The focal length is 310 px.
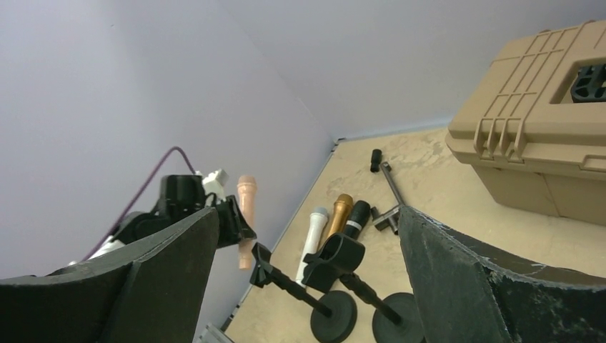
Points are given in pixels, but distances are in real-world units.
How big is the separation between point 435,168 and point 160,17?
0.801 m

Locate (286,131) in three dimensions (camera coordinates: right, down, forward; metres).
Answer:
(-0.076, -0.151, 1.047)

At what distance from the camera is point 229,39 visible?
926 millimetres

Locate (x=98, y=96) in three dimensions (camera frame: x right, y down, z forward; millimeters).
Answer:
(-493, -186, 721)

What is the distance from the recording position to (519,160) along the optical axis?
400 mm

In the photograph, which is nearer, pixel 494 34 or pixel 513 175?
pixel 513 175

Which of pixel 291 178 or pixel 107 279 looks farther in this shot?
pixel 291 178

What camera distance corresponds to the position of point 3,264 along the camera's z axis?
62.0cm

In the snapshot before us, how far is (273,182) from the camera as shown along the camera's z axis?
1.014 m

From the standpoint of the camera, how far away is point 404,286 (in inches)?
23.15

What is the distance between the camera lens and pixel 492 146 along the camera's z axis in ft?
1.380

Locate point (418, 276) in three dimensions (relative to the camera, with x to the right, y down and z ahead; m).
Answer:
(0.044, 0.040, 0.123)

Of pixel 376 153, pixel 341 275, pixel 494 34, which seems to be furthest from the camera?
pixel 376 153

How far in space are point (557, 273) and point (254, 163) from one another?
931 millimetres

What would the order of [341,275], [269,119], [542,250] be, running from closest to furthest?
[341,275] < [542,250] < [269,119]

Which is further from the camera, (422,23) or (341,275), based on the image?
(422,23)

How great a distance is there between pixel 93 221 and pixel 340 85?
0.737 m

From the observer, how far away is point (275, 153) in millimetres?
1022

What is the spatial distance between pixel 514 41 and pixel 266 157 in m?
0.705

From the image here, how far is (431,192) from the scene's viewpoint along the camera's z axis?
0.694 m

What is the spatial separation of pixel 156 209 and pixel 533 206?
0.641 meters

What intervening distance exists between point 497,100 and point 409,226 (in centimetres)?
40.2

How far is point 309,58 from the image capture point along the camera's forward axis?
0.908 metres
